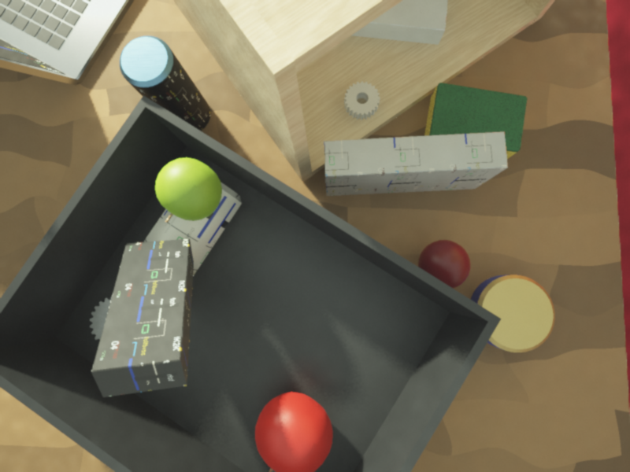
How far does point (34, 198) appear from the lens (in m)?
0.519

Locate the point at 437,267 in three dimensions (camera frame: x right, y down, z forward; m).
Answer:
(0.132, 0.034, 0.438)

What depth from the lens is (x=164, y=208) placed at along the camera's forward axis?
0.508 metres

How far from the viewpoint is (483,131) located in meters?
0.469

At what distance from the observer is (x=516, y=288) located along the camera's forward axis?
450mm

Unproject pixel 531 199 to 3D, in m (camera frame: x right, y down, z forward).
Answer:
(0.264, -0.045, 0.496)

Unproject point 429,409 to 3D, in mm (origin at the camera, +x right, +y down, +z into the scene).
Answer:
(104, 158, 371)

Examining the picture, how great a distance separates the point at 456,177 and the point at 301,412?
29.4 cm

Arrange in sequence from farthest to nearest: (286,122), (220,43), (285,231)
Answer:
(285,231) > (220,43) > (286,122)

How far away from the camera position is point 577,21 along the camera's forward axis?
0.519m

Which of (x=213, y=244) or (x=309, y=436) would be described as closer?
(x=309, y=436)

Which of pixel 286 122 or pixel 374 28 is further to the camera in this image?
pixel 374 28

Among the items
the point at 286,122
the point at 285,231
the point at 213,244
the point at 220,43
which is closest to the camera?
the point at 286,122

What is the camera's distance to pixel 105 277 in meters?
0.501

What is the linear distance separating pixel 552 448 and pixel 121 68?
2.011 feet

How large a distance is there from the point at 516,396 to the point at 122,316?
1.417 ft

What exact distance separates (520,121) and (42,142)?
59.4cm

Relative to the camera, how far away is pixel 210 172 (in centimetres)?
39.5

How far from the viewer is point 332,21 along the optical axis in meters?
0.247

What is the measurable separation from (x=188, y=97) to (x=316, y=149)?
0.156m

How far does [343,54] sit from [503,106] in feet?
0.663

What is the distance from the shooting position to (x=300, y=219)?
500 mm

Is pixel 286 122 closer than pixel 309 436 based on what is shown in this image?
Yes
